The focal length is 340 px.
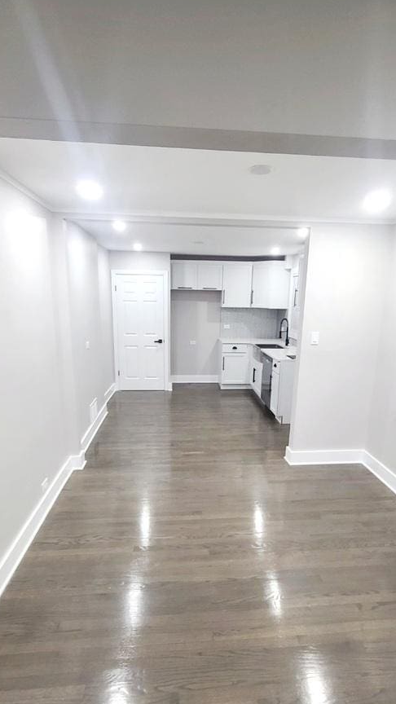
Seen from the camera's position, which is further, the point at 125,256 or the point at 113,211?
the point at 125,256

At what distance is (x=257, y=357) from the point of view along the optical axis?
18.9ft

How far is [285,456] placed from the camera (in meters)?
3.54

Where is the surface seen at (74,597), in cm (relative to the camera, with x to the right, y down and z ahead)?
(-69, 139, 184)

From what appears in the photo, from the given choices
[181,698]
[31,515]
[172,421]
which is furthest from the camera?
[172,421]

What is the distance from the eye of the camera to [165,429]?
14.2 feet

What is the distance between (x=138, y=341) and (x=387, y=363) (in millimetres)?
3942

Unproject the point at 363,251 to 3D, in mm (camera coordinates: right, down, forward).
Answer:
(1541, -912, 3154)

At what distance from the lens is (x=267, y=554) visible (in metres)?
2.14

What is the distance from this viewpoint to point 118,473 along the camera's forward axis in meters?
3.23

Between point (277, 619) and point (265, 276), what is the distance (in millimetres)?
5060

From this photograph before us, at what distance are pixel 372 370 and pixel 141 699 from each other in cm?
309

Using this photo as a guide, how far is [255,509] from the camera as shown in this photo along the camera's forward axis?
2633 millimetres

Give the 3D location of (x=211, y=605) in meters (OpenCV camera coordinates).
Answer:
(0.08, 1.40, 1.76)

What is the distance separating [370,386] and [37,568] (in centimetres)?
319

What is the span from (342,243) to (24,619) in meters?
3.56

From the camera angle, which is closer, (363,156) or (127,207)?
(363,156)

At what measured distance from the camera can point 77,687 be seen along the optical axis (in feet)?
4.50

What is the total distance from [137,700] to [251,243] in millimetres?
4232

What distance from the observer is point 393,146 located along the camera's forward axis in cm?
106

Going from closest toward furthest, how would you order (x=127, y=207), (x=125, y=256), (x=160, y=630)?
(x=160, y=630), (x=127, y=207), (x=125, y=256)

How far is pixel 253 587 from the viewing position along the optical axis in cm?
187

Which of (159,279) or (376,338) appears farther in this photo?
(159,279)
